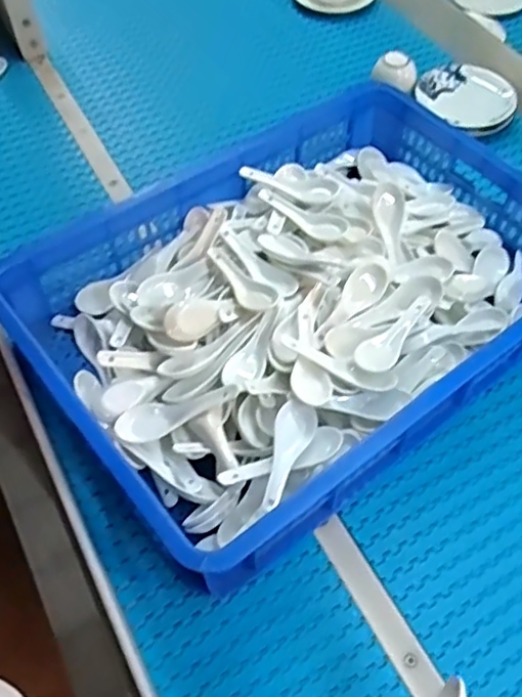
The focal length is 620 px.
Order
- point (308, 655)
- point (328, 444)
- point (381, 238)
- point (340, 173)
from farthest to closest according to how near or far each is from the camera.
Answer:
point (340, 173), point (381, 238), point (328, 444), point (308, 655)

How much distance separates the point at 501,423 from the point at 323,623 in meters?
0.29

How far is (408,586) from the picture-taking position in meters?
0.57

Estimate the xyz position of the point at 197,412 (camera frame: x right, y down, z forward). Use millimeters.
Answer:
(-63, 65, 622)

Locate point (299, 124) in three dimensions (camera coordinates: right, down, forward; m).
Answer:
(0.052, -0.288, 0.832)

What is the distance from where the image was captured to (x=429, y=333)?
2.231ft

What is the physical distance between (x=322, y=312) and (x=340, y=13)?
0.76 meters

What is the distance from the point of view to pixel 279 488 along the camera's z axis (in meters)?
0.55

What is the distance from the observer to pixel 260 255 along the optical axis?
0.73 metres

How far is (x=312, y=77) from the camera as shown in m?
1.06

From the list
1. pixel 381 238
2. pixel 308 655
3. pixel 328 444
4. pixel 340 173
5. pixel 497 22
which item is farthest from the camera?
pixel 497 22

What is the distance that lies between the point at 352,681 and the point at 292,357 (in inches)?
12.19

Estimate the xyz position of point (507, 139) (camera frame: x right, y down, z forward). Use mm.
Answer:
(373, -314, 945)

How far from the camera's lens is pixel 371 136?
905 millimetres

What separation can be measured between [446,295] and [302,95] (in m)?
0.50

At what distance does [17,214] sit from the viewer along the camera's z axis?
0.90m

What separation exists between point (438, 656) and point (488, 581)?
0.09m

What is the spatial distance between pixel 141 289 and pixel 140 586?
0.33 m

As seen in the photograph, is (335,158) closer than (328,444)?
No

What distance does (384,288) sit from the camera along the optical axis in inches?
27.23

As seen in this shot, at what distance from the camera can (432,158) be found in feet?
2.80

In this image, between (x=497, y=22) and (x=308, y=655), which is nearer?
(x=308, y=655)
